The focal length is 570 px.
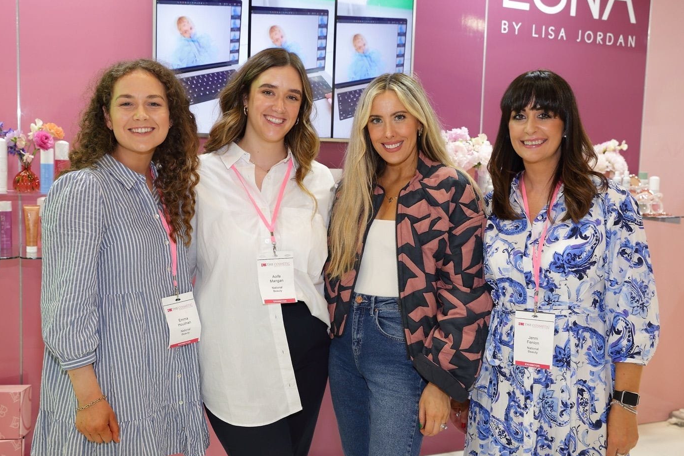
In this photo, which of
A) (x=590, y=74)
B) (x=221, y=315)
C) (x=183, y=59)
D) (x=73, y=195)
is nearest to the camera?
(x=73, y=195)

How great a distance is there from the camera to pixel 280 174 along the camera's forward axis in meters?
2.25

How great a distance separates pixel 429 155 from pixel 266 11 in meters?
1.65

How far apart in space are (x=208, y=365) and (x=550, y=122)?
4.94 ft

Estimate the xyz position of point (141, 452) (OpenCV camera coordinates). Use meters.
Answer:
(-0.64, 0.72, 1.82)

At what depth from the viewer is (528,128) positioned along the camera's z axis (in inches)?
79.4

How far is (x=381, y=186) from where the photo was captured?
2.28m

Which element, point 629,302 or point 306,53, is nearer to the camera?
point 629,302

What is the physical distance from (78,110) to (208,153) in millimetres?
1304

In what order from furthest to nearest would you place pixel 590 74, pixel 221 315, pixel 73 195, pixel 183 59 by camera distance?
pixel 590 74, pixel 183 59, pixel 221 315, pixel 73 195

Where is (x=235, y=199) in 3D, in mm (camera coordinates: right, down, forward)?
(-397, -107, 2117)

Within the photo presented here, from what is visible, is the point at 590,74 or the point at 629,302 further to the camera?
the point at 590,74

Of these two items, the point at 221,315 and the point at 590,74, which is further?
the point at 590,74

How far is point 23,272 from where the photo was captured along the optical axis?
3.11 m

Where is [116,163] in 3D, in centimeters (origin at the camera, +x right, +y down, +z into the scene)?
(-75, -21, 188)

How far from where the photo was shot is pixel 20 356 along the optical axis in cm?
313

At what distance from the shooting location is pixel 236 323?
203 centimetres

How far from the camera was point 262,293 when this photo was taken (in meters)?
2.02

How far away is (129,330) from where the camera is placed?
1.79m

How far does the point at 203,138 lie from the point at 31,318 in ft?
4.53

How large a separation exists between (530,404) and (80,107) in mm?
2703

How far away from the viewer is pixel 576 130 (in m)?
2.02

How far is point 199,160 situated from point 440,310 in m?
1.07
